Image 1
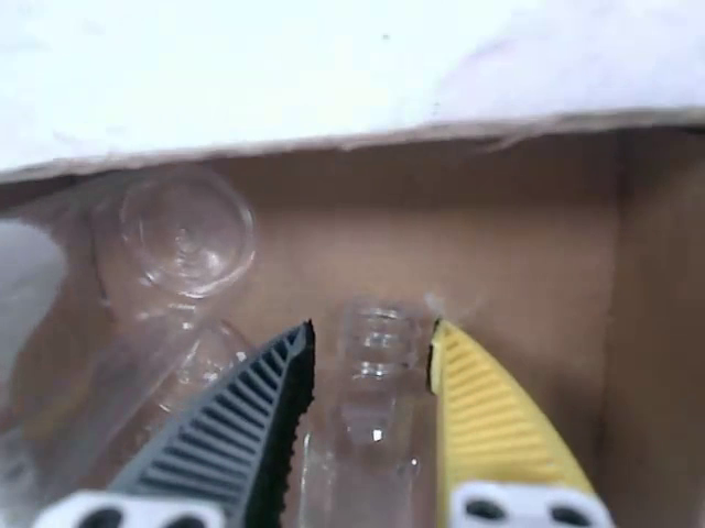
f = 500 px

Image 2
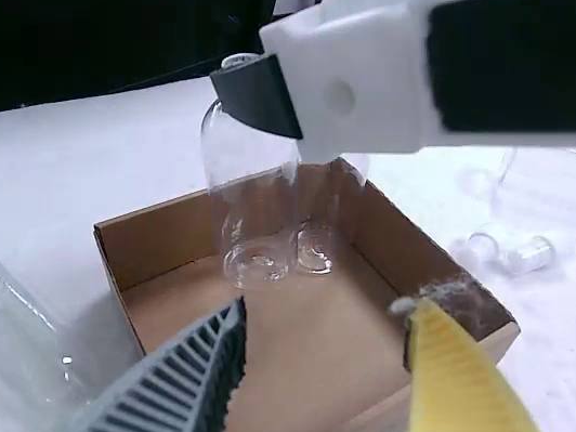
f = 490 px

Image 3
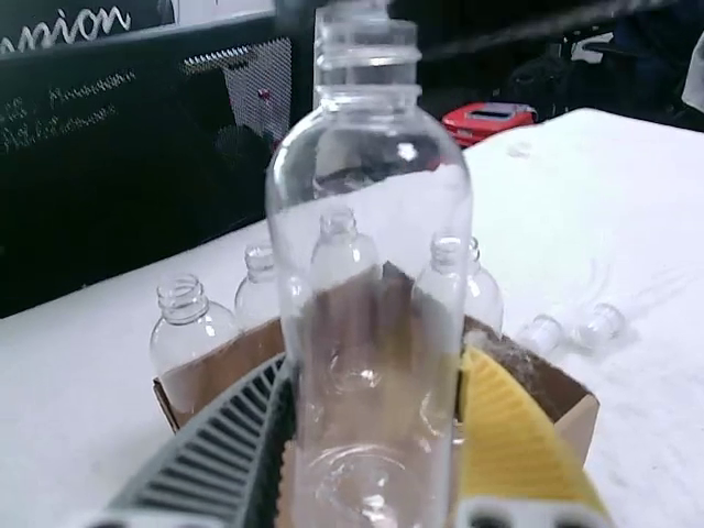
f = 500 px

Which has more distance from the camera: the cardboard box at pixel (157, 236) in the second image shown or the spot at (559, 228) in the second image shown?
The spot at (559, 228) in the second image shown

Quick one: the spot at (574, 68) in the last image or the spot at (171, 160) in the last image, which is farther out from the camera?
The spot at (574, 68) in the last image

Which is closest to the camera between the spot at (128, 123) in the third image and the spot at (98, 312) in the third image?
The spot at (98, 312) in the third image

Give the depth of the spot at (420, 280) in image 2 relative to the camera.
286 millimetres

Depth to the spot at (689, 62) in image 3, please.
1454 millimetres

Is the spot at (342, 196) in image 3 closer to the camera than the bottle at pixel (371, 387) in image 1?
Yes

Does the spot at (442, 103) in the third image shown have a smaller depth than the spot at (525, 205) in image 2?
No

